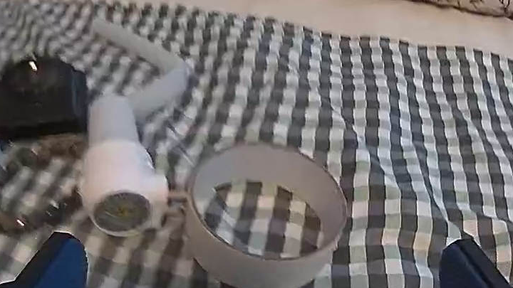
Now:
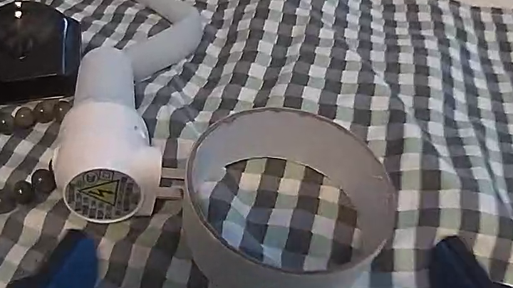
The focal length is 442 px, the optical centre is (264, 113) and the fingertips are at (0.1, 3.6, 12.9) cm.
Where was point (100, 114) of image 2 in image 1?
[114, 151]
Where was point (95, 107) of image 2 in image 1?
[110, 145]
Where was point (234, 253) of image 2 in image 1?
[228, 247]
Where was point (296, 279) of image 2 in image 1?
[275, 265]
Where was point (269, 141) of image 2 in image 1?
[248, 168]
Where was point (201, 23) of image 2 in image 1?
[186, 72]
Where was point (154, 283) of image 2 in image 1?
[165, 278]
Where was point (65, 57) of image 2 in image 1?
[75, 103]
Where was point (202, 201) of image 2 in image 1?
[200, 214]
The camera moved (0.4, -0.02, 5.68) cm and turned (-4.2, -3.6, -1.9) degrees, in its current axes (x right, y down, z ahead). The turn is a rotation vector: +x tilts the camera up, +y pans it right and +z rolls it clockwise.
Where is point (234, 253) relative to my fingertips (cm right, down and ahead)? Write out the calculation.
Match in image 1: (228, 247)
Lens distortion: small
Corrected for the turn = (228, 247) rotated by (4.2, 3.6, 1.9) degrees = (252, 211)
Parallax in y = 211 - 253 = -42 px
Pixels from centre = 211 - 113 = 98 px
Depth = (focal length × move down - pixels from centre × move ahead) / parallax = (442 × (-0.02) - 98 × 5.68) / (-42) = (-8.84 - 556.64) / (-42) = -565.48 / (-42) = 13.5 cm
Right of the camera = (x - centre x) × depth / focal length = (234 - 264) × 13.5 / 442 = -0.9 cm
Down from the camera = (y - centre y) × depth / focal length = (253 - 113) × 13.5 / 442 = 4.3 cm
From the fingertips = (right, down, depth) - fingertips = (-0.9, 4.3, 13.5) - (0.1, 3.6, 12.9) = (-1.0, 0.7, 0.6) cm
Between the fingers? yes
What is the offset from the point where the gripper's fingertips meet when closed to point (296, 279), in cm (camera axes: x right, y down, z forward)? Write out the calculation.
Match in image 1: (275, 265)
Lens distortion: small
Corrected for the turn = (275, 265) rotated by (4.2, 3.6, 1.9) degrees = (298, 231)
Parallax in y = 231 - 279 = -48 px
Pixels from centre = 231 - 113 = 118 px
Depth = (focal length × move down - pixels from centre × move ahead) / parallax = (442 × (-0.02) - 118 × 5.68) / (-48) = (-8.84 - 670.24) / (-48) = -679.08 / (-48) = 14.1 cm
Right of the camera ≈ 1.1 cm
Down from the camera ≈ 5.6 cm
From the fingertips = (right, down, depth) - fingertips = (1.1, 5.6, 14.1) - (0.1, 3.6, 12.9) = (1.0, 2.0, 1.2) cm
Between the fingers? no
